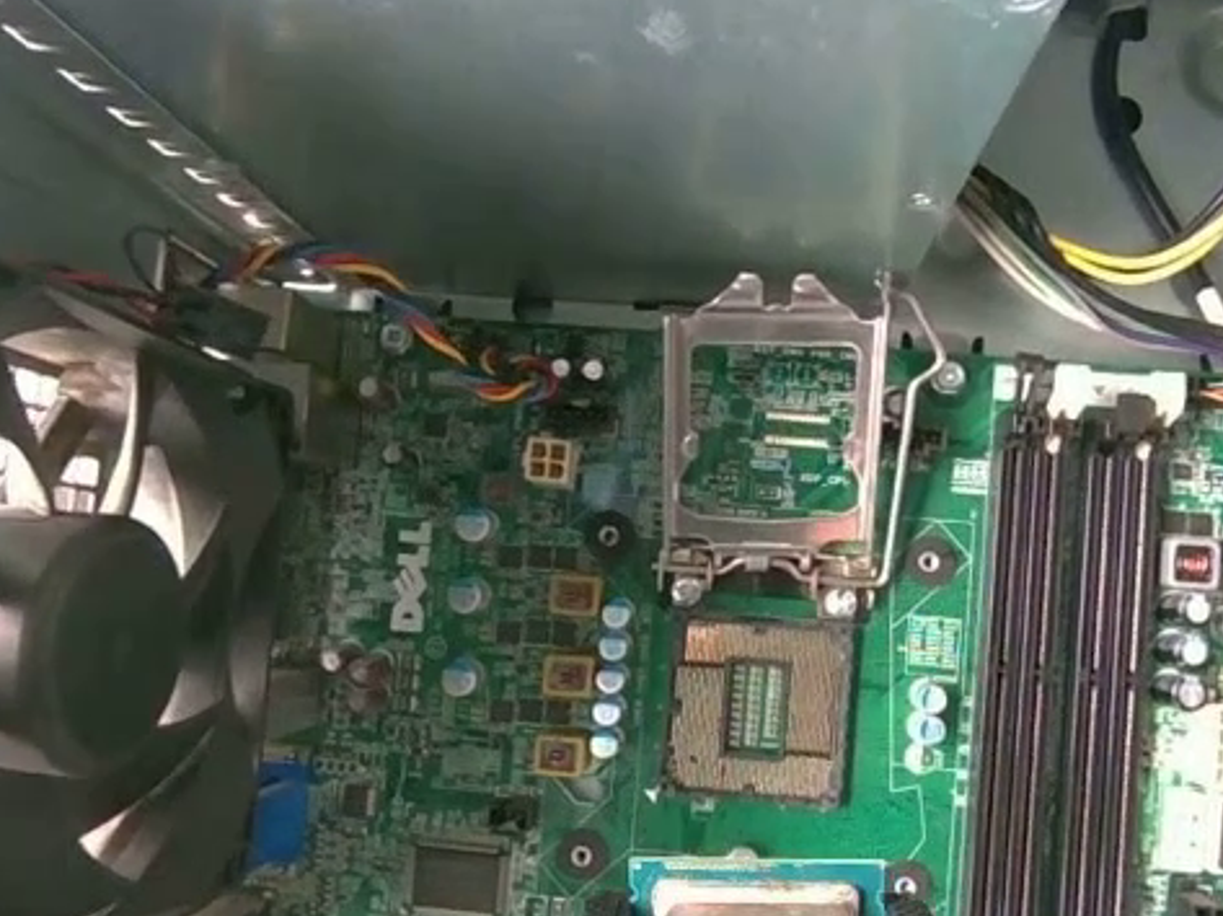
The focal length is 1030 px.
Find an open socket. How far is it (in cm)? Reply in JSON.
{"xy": [761, 710], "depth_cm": 23.6}
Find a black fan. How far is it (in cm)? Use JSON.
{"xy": [71, 658], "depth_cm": 13.5}
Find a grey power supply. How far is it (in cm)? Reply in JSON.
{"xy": [505, 65], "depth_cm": 14.0}
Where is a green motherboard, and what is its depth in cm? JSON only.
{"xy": [479, 684], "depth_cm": 23.8}
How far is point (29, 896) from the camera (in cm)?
14.5
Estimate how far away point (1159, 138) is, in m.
0.251
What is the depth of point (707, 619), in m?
0.237
